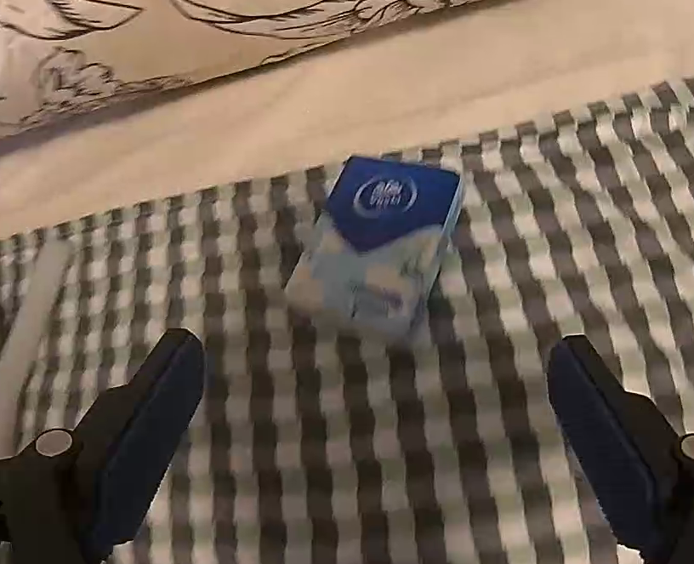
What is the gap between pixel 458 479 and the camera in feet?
0.566

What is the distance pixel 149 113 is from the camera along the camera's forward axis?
0.307m

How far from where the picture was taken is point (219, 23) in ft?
0.765

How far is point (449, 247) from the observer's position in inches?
8.47

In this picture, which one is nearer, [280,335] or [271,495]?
[271,495]

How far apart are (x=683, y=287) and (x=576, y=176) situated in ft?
0.221

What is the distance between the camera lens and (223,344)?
0.713 ft

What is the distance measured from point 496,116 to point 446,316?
0.109 metres

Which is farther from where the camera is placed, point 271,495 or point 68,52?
point 68,52

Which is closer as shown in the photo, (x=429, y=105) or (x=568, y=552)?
(x=568, y=552)

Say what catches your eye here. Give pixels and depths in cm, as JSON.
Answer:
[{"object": "tissue pack", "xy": [379, 256], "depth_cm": 19.9}]

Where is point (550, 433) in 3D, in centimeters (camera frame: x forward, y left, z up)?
(17.2, -7.1, -5.6)

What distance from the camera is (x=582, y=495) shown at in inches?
6.26

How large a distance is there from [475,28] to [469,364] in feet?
0.664

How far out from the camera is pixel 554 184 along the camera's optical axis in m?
0.210

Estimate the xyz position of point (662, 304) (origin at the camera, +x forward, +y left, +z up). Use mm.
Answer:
(178, -121, -13)

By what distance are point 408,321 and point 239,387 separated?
7.4cm

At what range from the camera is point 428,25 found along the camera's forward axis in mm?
286
